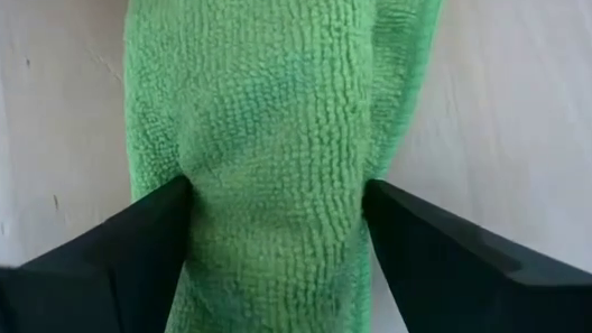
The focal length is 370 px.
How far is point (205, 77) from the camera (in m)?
0.098
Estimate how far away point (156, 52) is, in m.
0.104
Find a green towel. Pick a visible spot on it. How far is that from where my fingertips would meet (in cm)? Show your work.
Where the fingertips would meet: at (278, 203), depth ~ 10.9 cm
Green towel: at (281, 24), depth ~ 9.5 cm
Forward = object depth - fingertip depth = 9.5 - 10.9 = -1.4 cm
Right of the fingertips ~ 0.0 cm
Down from the fingertips ~ -4.9 cm
Total distance = sqrt(forward**2 + right**2 + down**2) = sqrt((-1.4)**2 + 0.0**2 + (-4.9)**2) = 5.1 cm
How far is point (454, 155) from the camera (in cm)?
10.1
